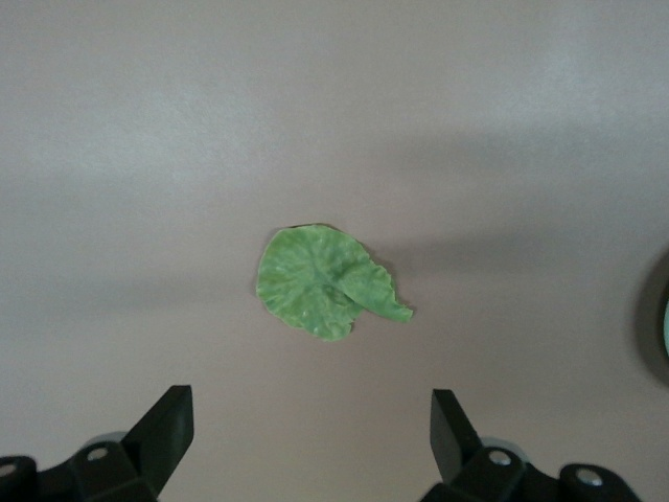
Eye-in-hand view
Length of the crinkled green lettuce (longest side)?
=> The length of the crinkled green lettuce is about 0.147 m.
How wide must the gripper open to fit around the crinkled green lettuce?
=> Edge to edge, the crinkled green lettuce spans 0.102 m.
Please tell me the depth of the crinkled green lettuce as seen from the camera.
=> The estimated depth of the crinkled green lettuce from the camera is 0.380 m.
